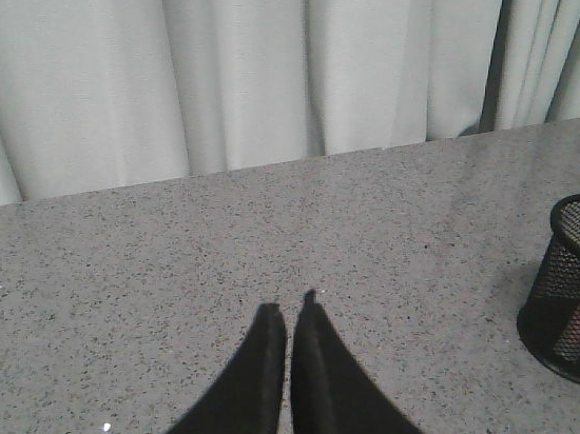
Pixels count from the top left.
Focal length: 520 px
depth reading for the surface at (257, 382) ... 8.0 cm
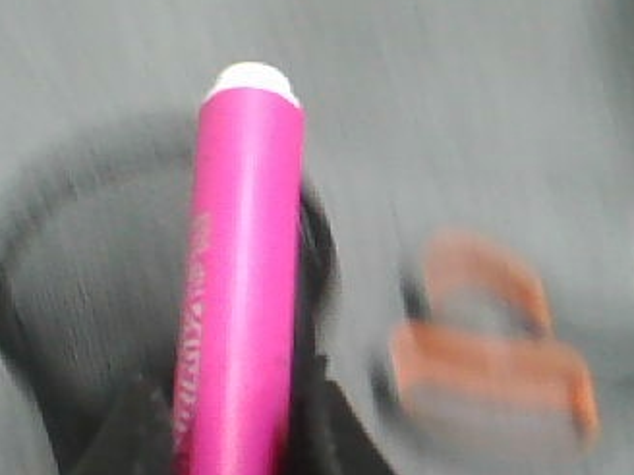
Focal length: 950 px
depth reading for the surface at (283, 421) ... 11.0 cm
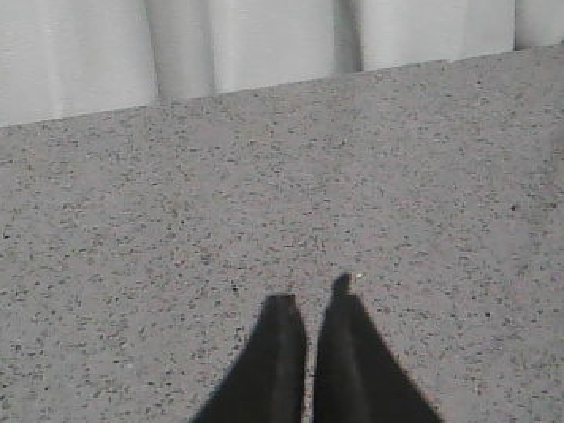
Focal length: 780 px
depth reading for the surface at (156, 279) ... 40.3 cm
